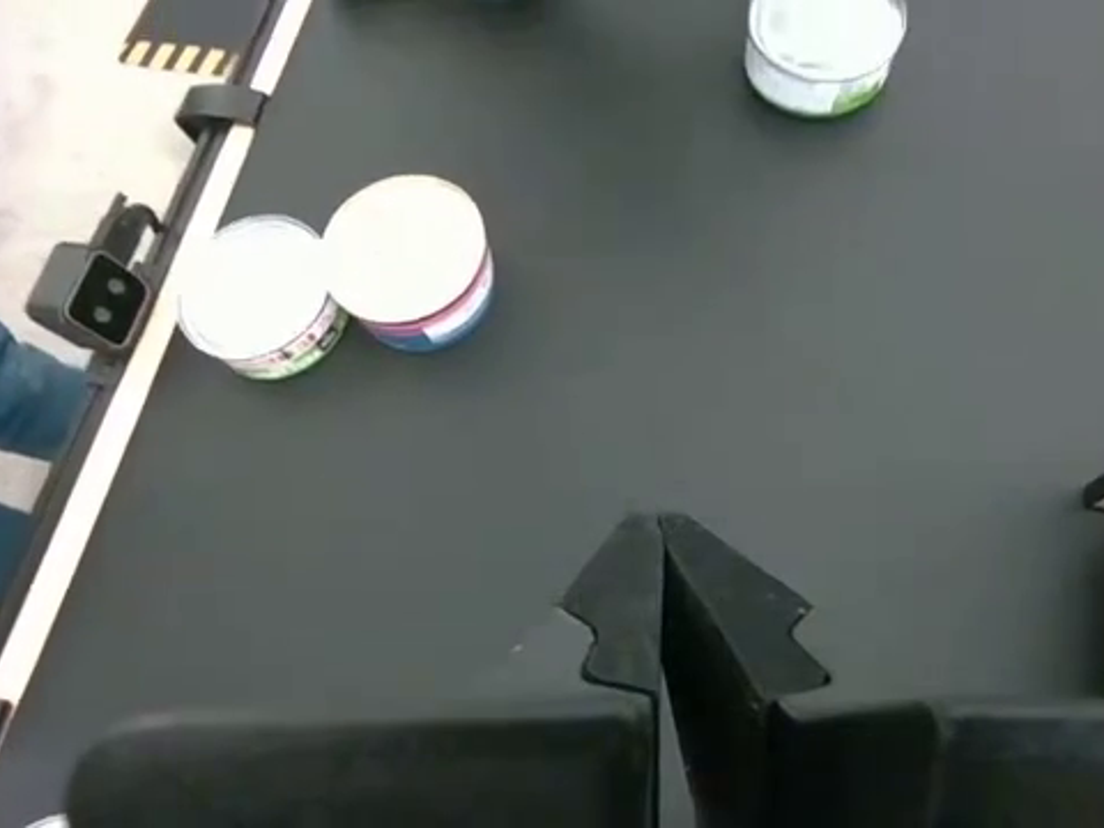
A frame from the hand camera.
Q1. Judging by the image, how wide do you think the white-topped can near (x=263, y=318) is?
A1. Roughly 7.9 cm

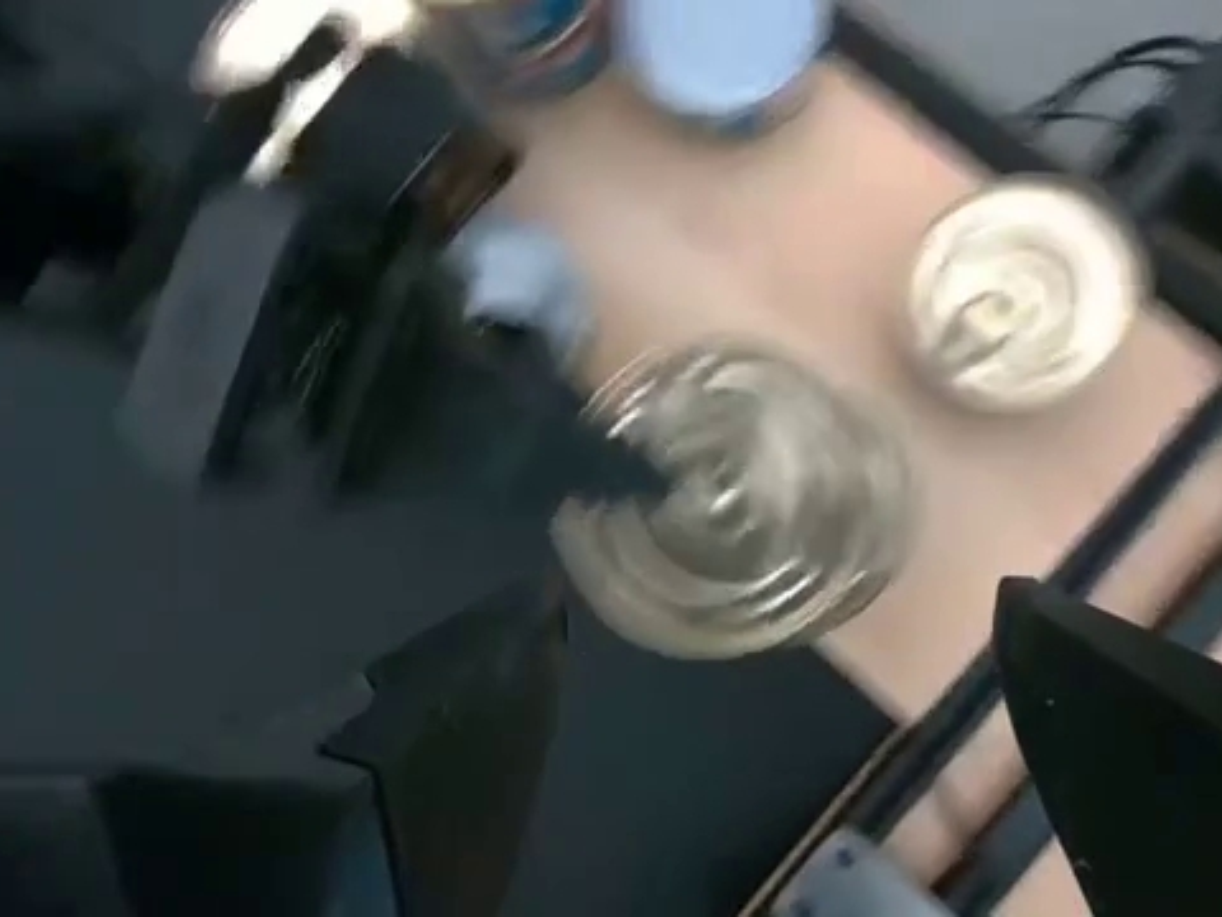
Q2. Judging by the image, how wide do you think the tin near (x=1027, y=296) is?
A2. Roughly 7.9 cm

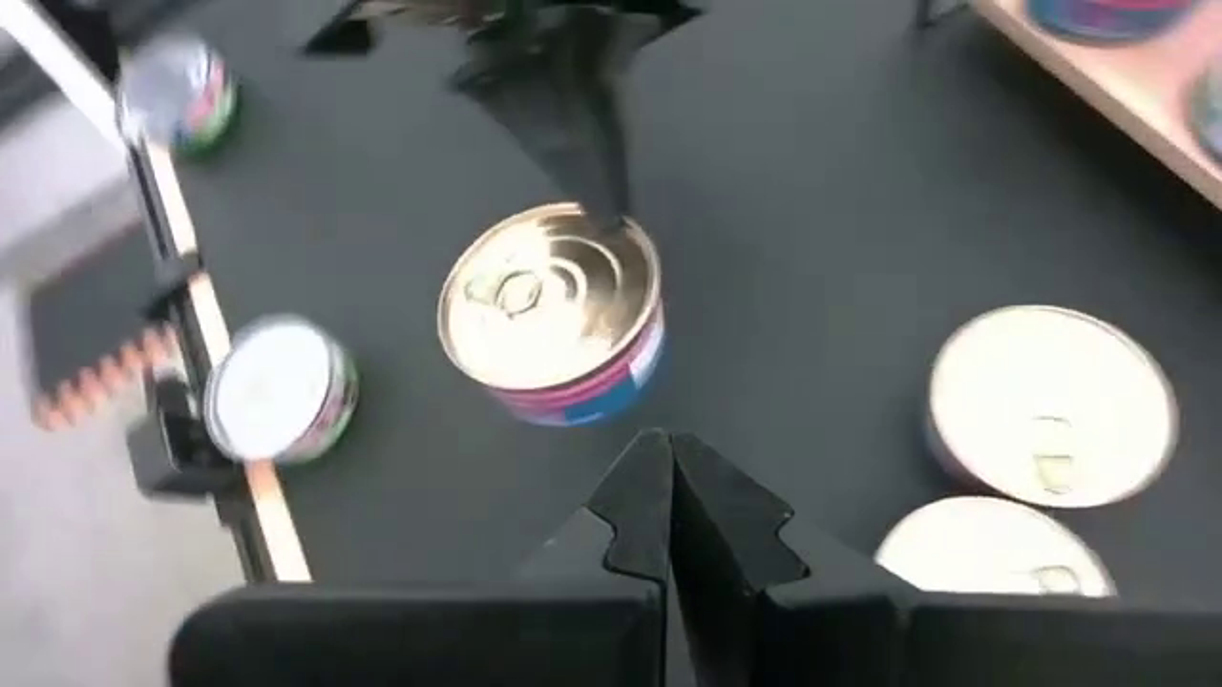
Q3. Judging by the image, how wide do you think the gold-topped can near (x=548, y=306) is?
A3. Roughly 8.2 cm

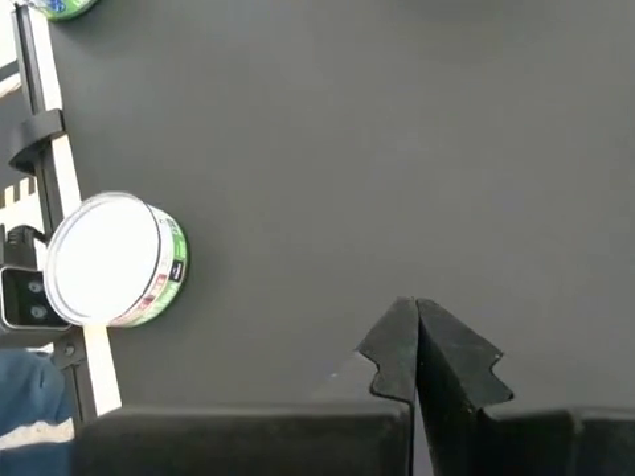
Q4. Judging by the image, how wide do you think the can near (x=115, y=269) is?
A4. Roughly 8.8 cm

